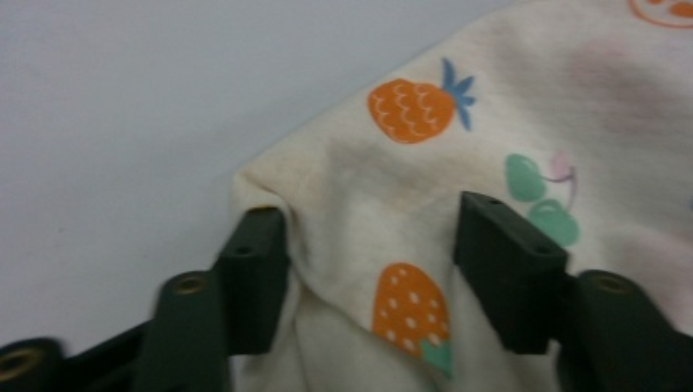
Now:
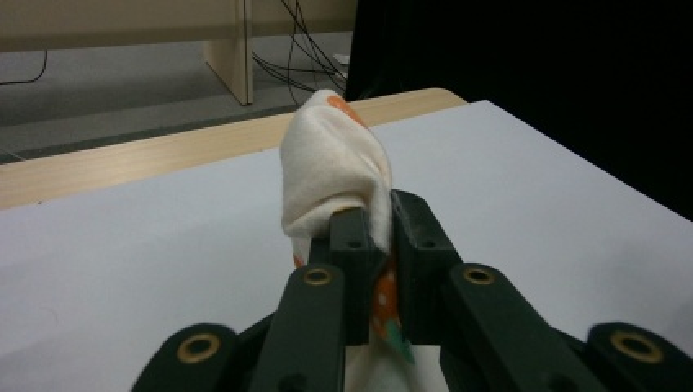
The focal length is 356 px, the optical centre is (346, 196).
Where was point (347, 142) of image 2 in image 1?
moved
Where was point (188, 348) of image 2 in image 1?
on the gripper
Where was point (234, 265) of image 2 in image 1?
[204, 129]
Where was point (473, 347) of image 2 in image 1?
on the gripper
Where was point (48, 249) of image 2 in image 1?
out of view
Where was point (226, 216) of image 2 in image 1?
[193, 29]
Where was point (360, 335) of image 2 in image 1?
on the gripper
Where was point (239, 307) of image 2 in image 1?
[209, 223]
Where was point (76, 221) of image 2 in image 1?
out of view
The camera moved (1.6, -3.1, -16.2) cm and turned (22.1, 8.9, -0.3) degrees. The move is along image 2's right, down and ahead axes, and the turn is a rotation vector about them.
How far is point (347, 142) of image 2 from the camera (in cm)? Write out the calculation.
Match in image 1: it moved, so can't triangulate
Estimated depth ≈ 11.5 cm
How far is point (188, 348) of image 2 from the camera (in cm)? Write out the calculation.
Match in image 1: it moves with the camera, so can't triangulate
Estimated depth ≈ 5.8 cm
